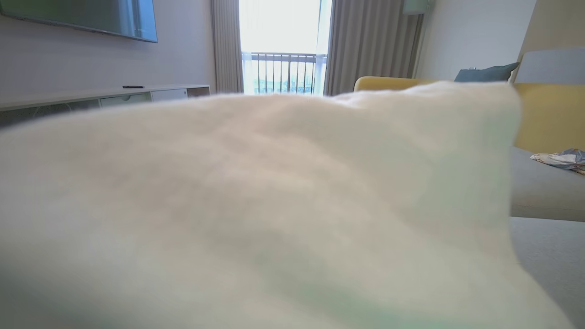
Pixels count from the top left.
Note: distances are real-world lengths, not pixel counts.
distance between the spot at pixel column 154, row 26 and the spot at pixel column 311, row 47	7.1 feet
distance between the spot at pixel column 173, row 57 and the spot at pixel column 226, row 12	4.1 feet
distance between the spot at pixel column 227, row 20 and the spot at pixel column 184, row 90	5.8 feet
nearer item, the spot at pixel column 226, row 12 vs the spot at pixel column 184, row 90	the spot at pixel column 184, row 90
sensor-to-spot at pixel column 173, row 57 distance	7.9 feet
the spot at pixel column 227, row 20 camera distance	10.3 feet
